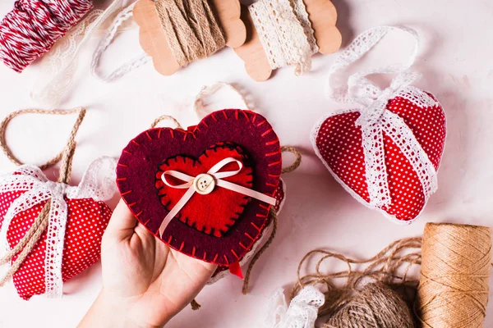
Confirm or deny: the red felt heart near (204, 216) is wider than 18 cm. No
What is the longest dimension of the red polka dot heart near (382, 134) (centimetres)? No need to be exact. Roughly 16 cm
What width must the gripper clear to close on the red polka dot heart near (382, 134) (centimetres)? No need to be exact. Roughly 11 cm
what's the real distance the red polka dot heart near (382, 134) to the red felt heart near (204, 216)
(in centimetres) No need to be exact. Roughly 17 cm
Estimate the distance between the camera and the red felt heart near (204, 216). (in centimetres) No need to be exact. Roughly 46 cm
